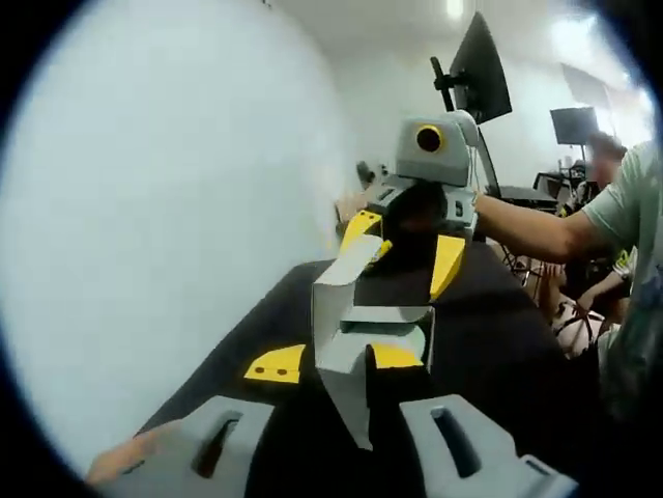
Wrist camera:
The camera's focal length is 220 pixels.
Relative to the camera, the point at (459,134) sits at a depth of 6in.
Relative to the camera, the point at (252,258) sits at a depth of 24in.
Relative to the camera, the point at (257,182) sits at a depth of 26in.
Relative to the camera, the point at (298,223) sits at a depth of 35in.
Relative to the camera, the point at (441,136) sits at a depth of 6in.
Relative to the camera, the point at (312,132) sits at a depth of 45in.
